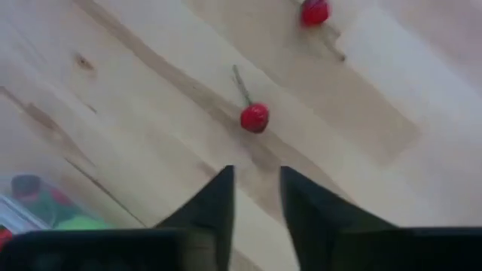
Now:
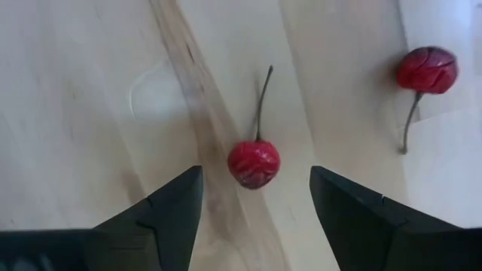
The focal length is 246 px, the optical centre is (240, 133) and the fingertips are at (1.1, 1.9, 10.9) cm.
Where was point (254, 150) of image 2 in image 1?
[250, 111]
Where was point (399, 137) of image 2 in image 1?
[335, 52]
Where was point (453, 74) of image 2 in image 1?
[327, 3]
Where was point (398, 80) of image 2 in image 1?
[304, 24]
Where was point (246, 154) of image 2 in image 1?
[248, 116]
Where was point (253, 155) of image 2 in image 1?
[252, 114]
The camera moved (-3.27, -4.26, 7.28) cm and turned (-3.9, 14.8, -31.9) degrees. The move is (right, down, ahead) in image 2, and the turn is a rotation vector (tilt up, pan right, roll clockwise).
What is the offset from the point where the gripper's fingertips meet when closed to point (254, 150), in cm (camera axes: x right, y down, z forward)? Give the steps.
Match in image 1: (250, 111)
Lens distortion: small
Corrected for the turn = (250, 111) rotated by (3.9, -14.8, 31.9) degrees = (204, 86)
Disparity in y = 86 - 150 = -64 px
Pixels from centre = 86 - 133 = -47 px
Depth = (focal length · move down - pixels from centre · move ahead) / disparity = (246 · (-4.26) - (-47) · 7.28) / (-64) = (-1047.96 - (-342.16)) / (-64) = -705.8 / (-64) = 11.0 cm
Right of the camera = (x - centre x) · depth / focal length = (254 - 240) · 11.0 / 246 = 0.6 cm
Down from the camera = (y - centre y) · depth / focal length = (150 - 133) · 11.0 / 246 = 0.8 cm
From the fingertips = (right, down, depth) - fingertips = (0.6, 0.8, 11.0) - (1.1, 1.9, 10.9) = (-0.5, -1.1, 0.1) cm
Between the fingers? maybe
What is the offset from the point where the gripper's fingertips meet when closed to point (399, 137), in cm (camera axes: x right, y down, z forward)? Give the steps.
Match in image 1: (335, 52)
Lens distortion: small
Corrected for the turn = (335, 52) rotated by (3.9, -14.8, 31.9) degrees = (301, 84)
Disparity in x = 301 - 399 = -98 px
Pixels from centre = 301 - 240 = 61 px
Depth = (focal length · move right - pixels from centre · move ahead) / disparity = (246 · (-3.27) - 61 · 7.28) / (-98) = (-804.42 - 444.08) / (-98) = -1248.5 / (-98) = 12.7 cm
Right of the camera = (x - centre x) · depth / focal length = (399 - 240) · 12.7 / 246 = 8.2 cm
Down from the camera = (y - centre y) · depth / focal length = (137 - 133) · 12.7 / 246 = 0.2 cm
From the fingertips = (right, down, depth) - fingertips = (8.2, 0.2, 12.7) - (1.1, 1.9, 10.9) = (7.1, -1.7, 1.8) cm
Between the fingers? no
